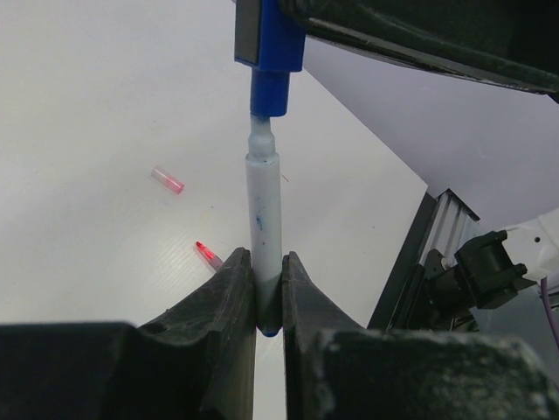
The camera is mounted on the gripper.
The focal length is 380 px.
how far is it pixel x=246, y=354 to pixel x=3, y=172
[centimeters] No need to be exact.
My estimate is 36 centimeters.
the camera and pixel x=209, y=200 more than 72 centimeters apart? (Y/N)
N
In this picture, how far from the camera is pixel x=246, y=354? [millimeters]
Approximately 107 millimeters.
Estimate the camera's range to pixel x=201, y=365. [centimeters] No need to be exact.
Somewhere near 6 centimeters.
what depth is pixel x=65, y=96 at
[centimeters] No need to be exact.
About 44 centimeters.
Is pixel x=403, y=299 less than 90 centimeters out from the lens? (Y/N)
Y
